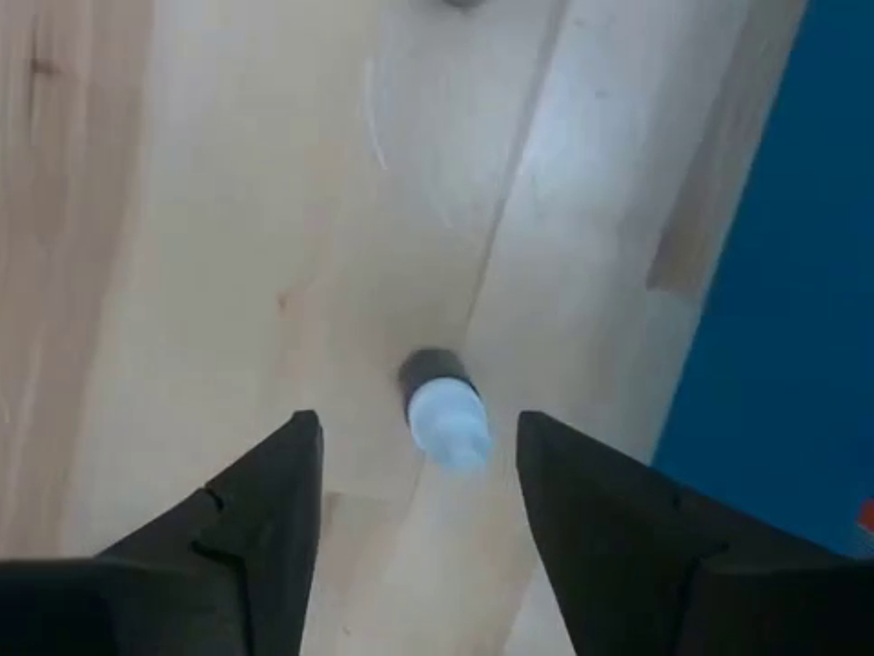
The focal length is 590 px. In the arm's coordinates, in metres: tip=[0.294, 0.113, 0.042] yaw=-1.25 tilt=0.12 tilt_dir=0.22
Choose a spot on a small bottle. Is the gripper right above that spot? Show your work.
Small bottle: at (443, 410)
Spot straight below the gripper: (399, 353)
Error right in the image ≈ 0.007 m
Error up in the image ≈ -0.003 m
Image right, in the arm's axes = (cos(yaw), sin(yaw)) = (cos(-1.25), sin(-1.25)) = (0.315, -0.949)
Image up, in the arm's axes = (-sin(yaw), cos(yaw)) = (0.949, 0.315)
Move = error right × image right + error up × image up = 0.007 × (0.315, -0.949) + (-0.003) × (0.949, 0.315) = (-0.001, -0.008) m
Goal = tip + move = (0.294, 0.113) + (-0.001, -0.008) = (0.293, 0.105) m
Distance to move = √((-0.001)² + (-0.008)²) = 0.008 m
Lined up (within 0.02 m)? 0.008 < 0.02, so yes
